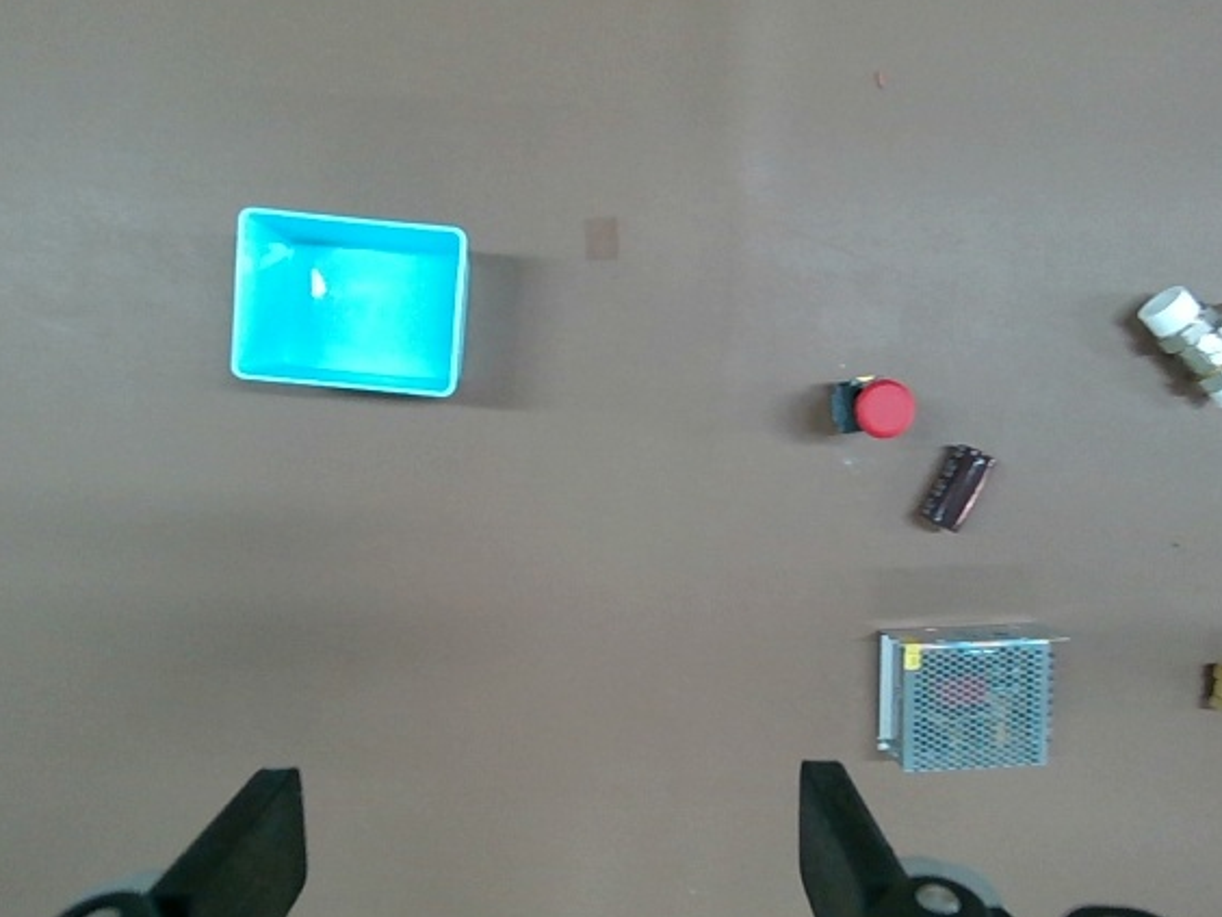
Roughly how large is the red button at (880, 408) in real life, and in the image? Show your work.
Real span ≈ 4.0 cm
Opposite edges: (854, 408), (915, 408)
Span in the image = 915 - 854 = 61 px
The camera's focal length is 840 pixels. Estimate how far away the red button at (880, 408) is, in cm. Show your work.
Depth = focal length * real span / span in the image = 840 * 4.0 / 61 = 55.1 cm
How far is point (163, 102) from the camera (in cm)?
58.2
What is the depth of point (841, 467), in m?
0.628
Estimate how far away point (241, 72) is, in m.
0.582
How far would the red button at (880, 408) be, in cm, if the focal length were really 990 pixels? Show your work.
Depth = focal length * real span / span in the image = 990 * 4.0 / 61 = 64.9 cm
